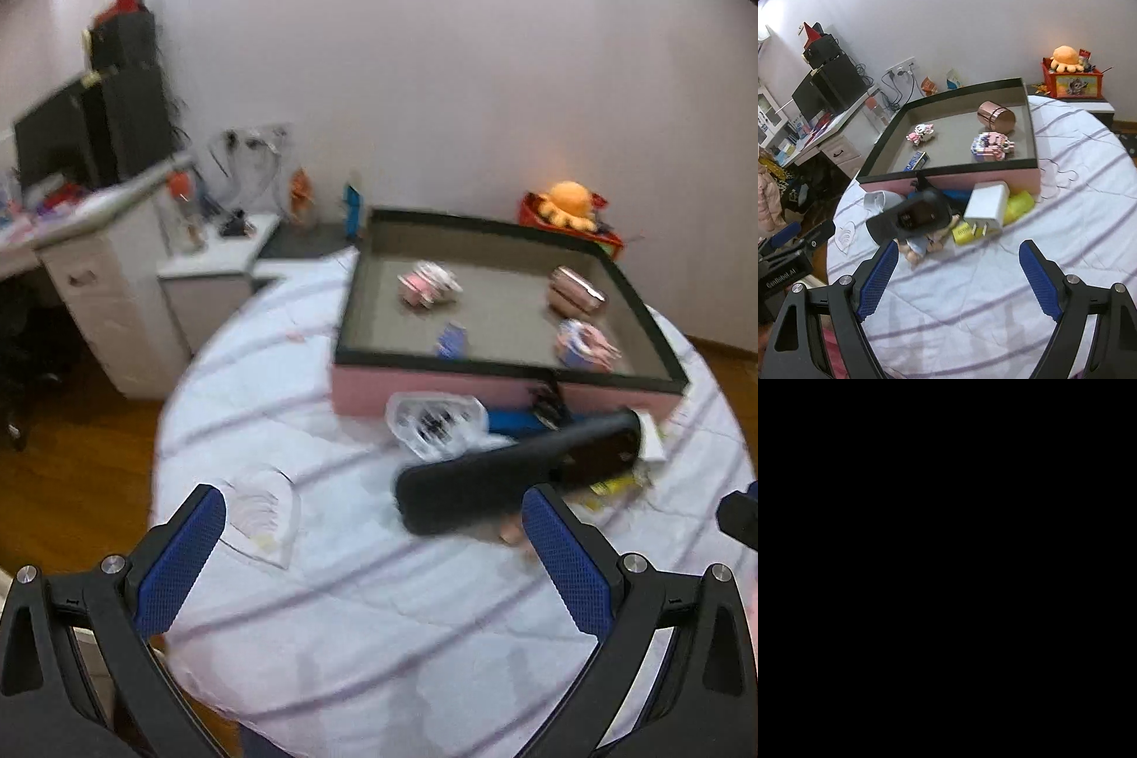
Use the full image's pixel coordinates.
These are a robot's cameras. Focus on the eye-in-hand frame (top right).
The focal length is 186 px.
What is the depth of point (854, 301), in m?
0.060
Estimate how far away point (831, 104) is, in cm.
91.0
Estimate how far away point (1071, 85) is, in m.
0.713
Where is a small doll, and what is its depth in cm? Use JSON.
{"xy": [918, 243], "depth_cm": 21.0}
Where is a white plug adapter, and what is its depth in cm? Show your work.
Position in the image: (988, 209)
Edge pixels: (968, 203), (1005, 210)
Size in the image = √((1005 − 968)² + (210 − 203)²) = 38 px
Actual size ≈ 4.2 cm
Depth = focal length × actual size / size in the image = 186 × 4.2 / 38 = 20.6 cm
